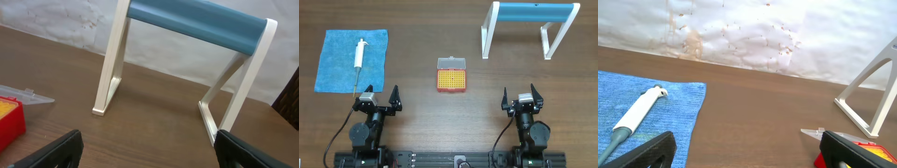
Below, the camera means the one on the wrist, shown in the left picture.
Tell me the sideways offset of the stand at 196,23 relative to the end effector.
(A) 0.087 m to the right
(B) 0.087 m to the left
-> (A)
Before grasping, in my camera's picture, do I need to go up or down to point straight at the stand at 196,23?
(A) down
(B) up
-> (B)
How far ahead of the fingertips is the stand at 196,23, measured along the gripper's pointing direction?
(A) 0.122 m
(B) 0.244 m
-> (B)
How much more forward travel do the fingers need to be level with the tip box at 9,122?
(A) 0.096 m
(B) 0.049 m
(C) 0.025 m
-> (A)
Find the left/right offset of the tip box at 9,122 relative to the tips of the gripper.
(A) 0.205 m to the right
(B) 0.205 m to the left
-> (B)
